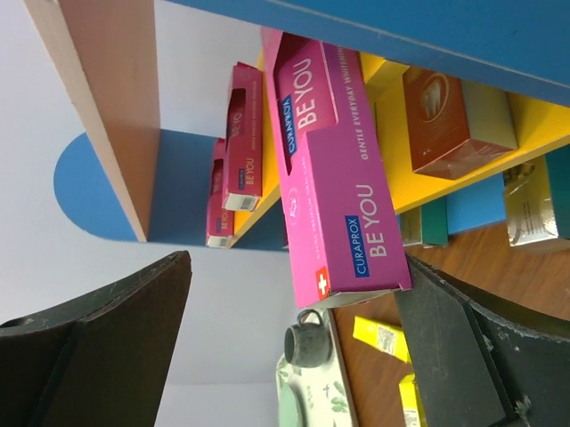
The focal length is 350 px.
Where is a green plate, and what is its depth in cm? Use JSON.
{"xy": [289, 405], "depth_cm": 95.2}
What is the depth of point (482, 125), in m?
0.219
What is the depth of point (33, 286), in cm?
79.0
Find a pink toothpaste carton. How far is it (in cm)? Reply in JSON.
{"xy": [347, 253], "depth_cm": 12.2}
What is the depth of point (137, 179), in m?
0.363
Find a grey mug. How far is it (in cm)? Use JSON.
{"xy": [307, 340], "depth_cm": 74.3}
